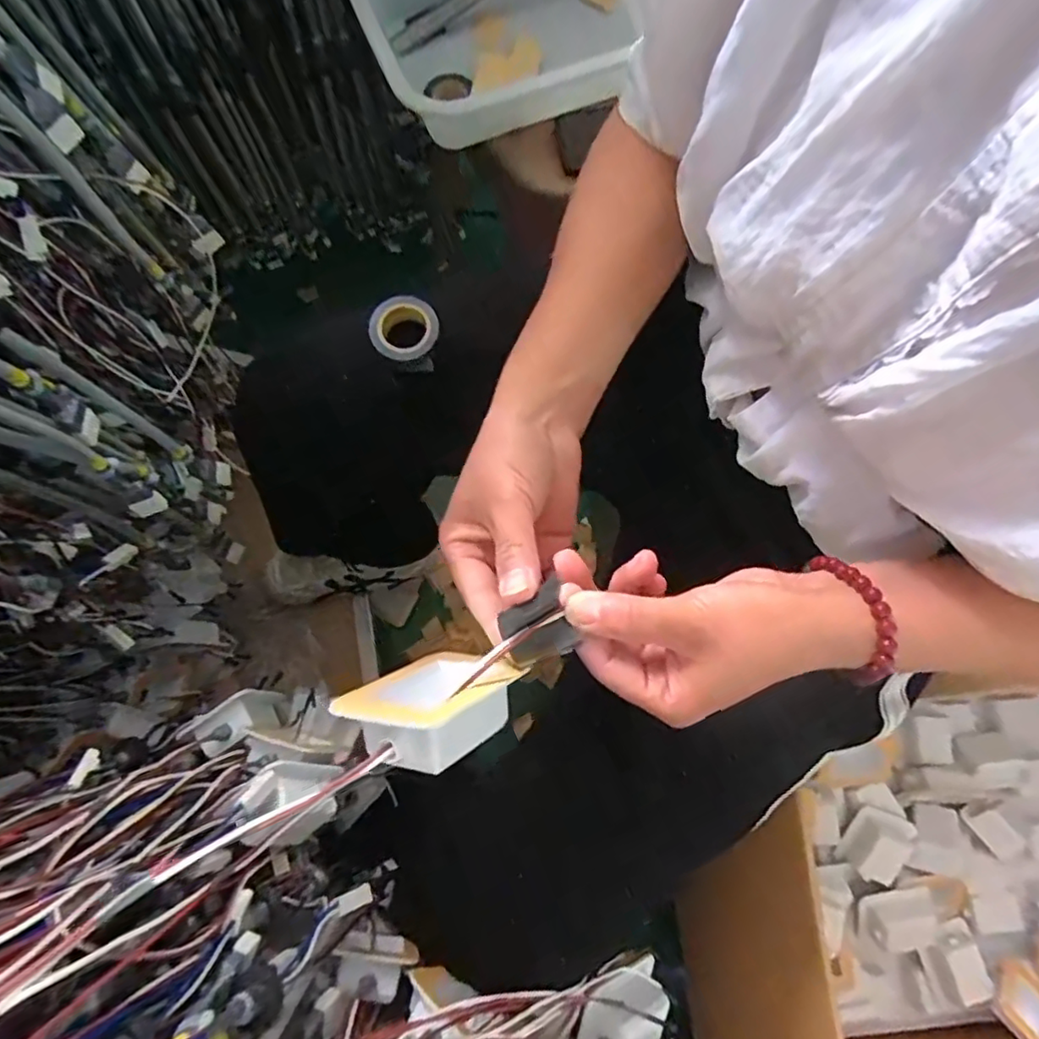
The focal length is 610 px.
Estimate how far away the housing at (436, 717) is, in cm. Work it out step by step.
Edges: (365, 745), (526, 672)
Physical size ≈ 8.1 cm
Apparent size = √((526 − 365)² + (745 − 672)²) = 177 px
Distance from the camera = focal length × physical size / apparent size = 610 × 8.1 / 177 = 27.9 cm
